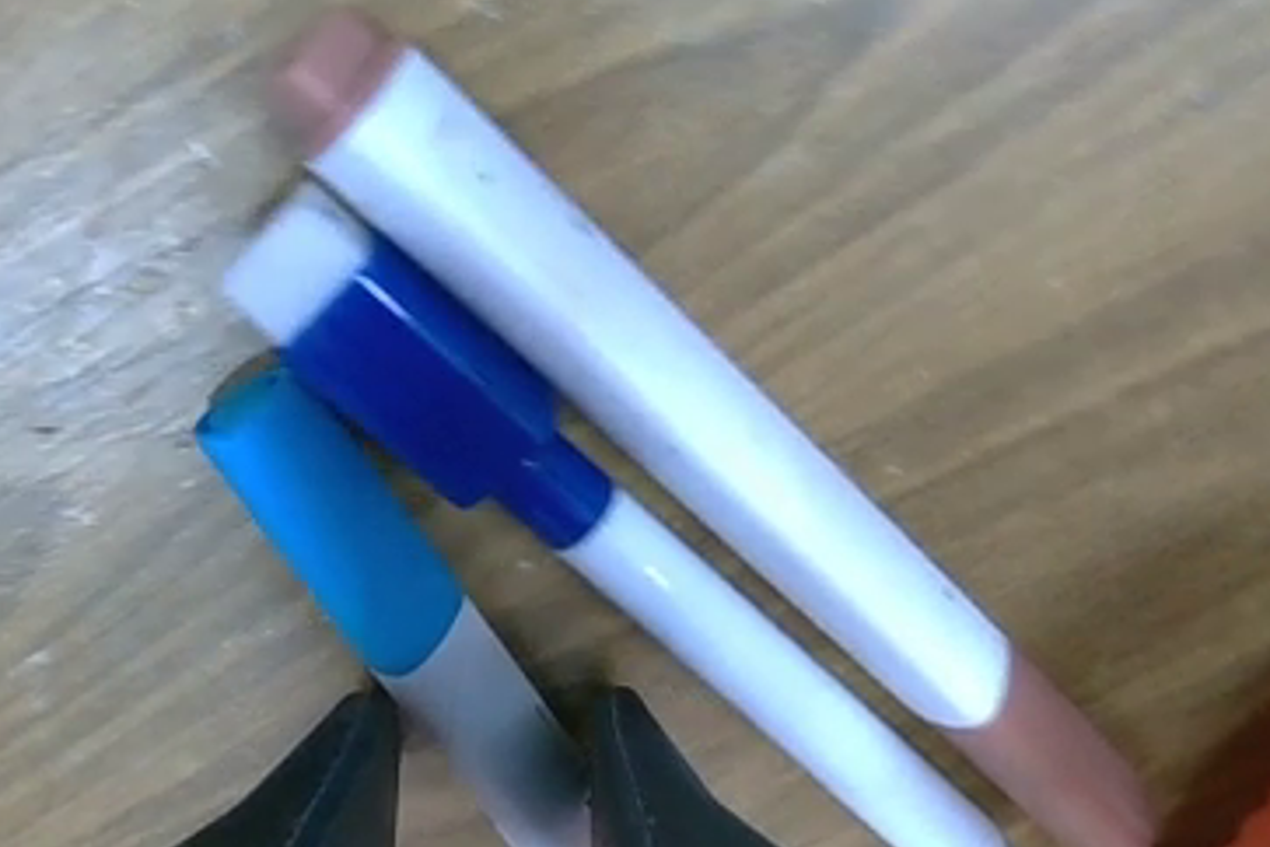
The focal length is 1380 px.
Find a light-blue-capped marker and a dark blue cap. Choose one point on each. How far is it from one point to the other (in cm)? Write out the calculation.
Light-blue-capped marker: at (327, 519), depth ≈ 12.7 cm
Dark blue cap: at (463, 404), depth ≈ 12.0 cm
Gap across the image ≈ 1.6 cm
Depth gap = 12.7 − 12.0 = 0.7 cm
Straight-line distance = √(gap across the image² + depth gap²) = √(1.6² + 0.7²) = 1.7 cm
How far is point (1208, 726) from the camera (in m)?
0.157
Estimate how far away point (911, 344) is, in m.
0.132
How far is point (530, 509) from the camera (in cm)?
12.7
